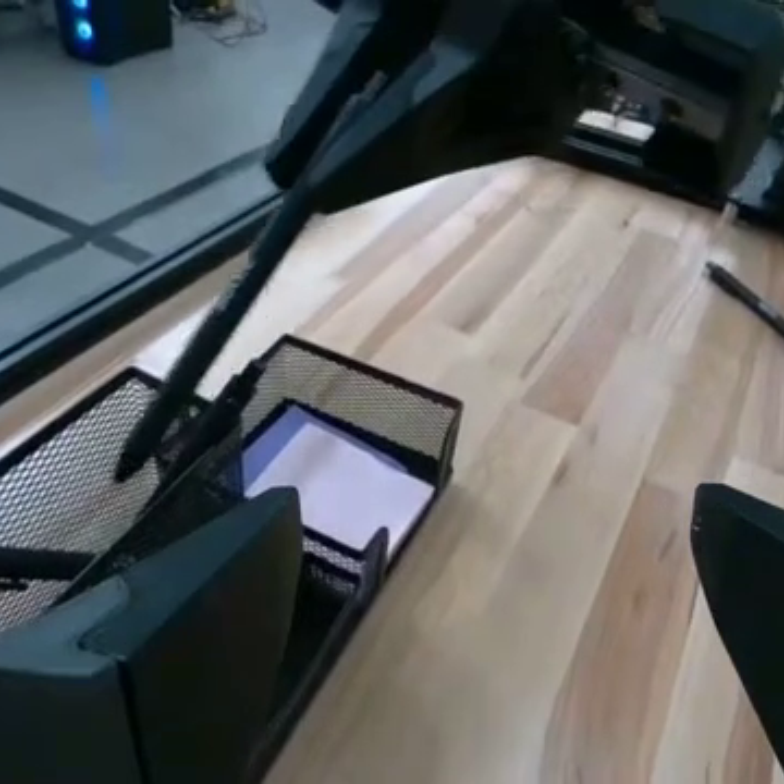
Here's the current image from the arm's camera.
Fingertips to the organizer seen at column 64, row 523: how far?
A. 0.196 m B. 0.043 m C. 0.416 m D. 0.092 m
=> A
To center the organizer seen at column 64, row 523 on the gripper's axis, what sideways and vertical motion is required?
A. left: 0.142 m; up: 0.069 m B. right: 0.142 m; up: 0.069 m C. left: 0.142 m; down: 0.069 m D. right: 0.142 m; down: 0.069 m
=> C
